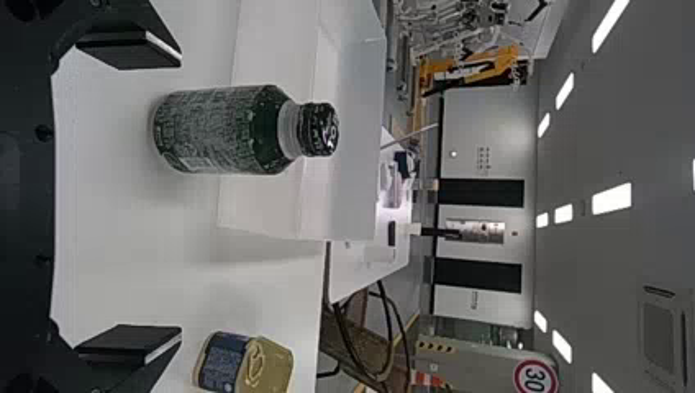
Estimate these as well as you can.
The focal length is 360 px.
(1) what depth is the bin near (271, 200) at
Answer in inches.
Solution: 12.5in from the camera.
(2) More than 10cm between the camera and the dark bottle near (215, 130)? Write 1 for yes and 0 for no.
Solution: 1
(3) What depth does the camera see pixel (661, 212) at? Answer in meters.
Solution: I'd say 3.233m.
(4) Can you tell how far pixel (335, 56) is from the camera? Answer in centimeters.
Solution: Roughly 59.5cm from the viewpoint.
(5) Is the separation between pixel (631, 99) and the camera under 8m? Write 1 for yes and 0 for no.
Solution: 1
